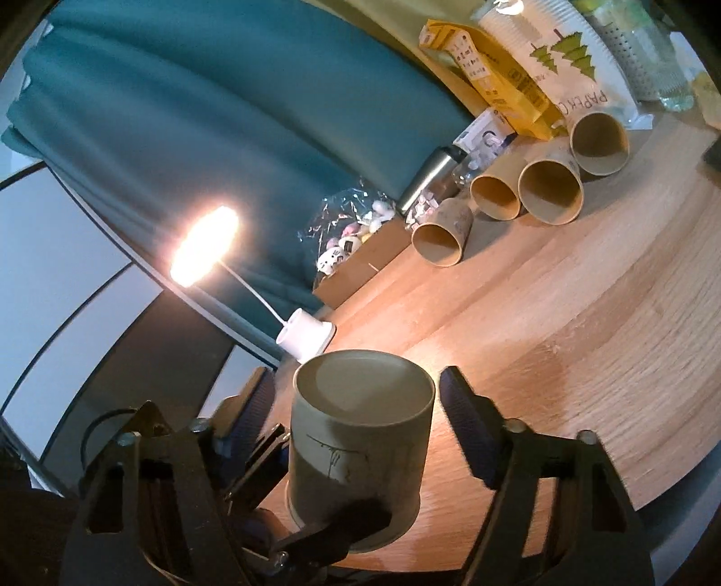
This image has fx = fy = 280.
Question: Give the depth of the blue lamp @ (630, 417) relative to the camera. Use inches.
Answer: I can't spot any blue lamp.

Question: What's the range from the camera to the lit lamp @ (205, 245) (inches)?
Answer: About 16.2 inches from the camera.

